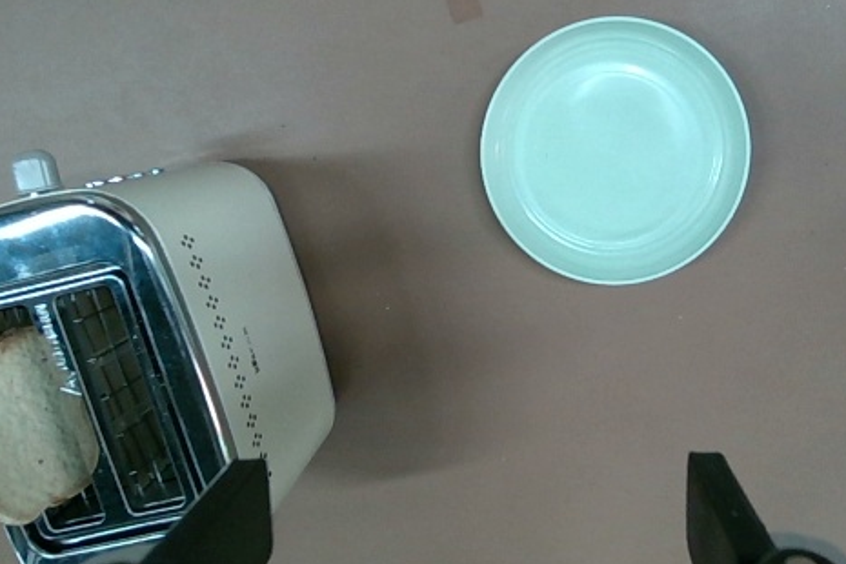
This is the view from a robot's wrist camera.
Query: Seen from the camera, to align the gripper with the toaster, should I move the toaster left or right?
Result: right
Query: When listing objects in order starting from the image's left edge, does the toaster come after or before the gripper?
Result: before
Query: If the camera were level and pointing due north, would the mint-green plate at (x=617, y=150) be toward the west or east?
Result: east
